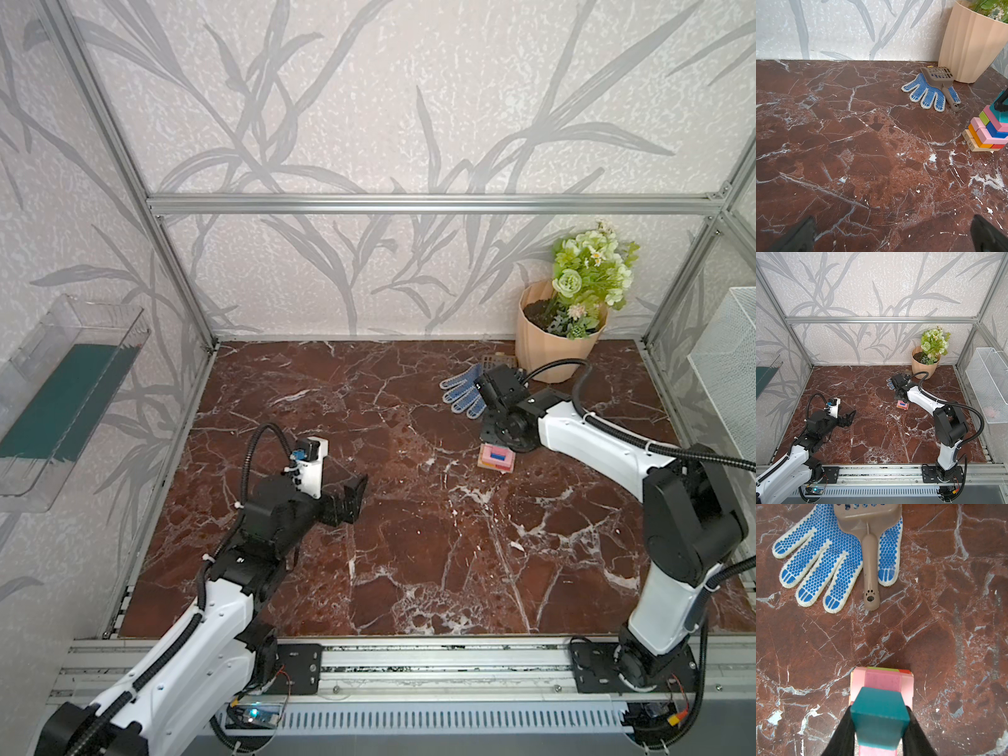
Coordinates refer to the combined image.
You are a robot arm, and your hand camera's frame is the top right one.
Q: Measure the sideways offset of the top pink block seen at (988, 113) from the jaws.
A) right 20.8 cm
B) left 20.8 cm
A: A
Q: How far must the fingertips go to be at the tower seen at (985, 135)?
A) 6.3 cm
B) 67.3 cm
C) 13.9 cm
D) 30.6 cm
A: D
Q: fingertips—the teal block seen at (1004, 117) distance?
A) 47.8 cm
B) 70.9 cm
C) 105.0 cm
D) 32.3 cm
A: D
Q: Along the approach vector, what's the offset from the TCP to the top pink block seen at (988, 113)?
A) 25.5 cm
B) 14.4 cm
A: A
